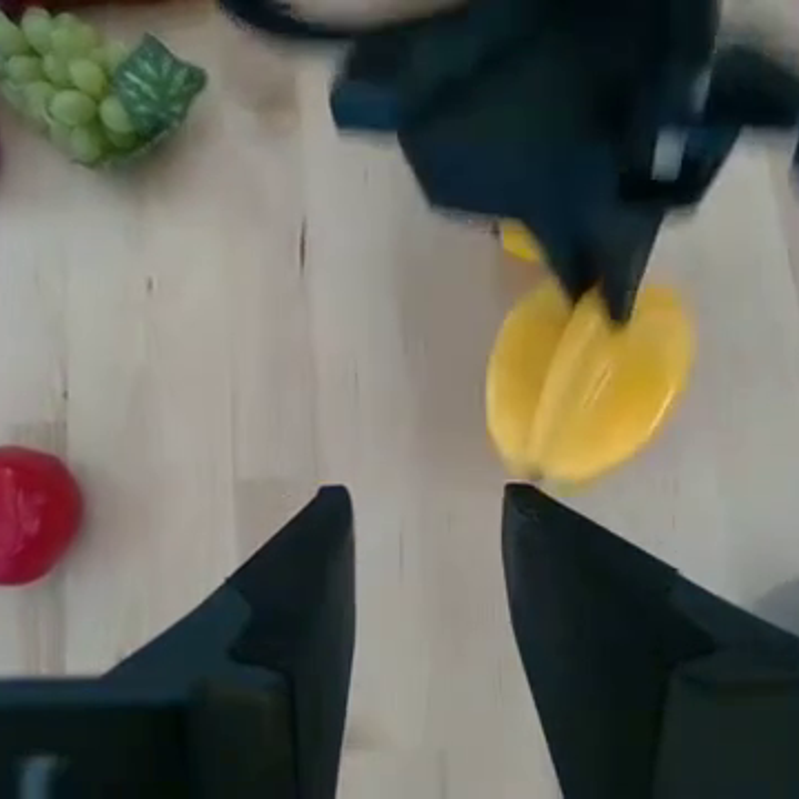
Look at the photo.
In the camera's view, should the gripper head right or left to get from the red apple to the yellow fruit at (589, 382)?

right

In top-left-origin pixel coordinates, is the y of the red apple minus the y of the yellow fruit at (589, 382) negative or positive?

positive

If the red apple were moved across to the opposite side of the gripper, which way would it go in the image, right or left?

right

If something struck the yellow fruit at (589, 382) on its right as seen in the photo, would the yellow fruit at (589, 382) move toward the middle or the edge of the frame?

the middle

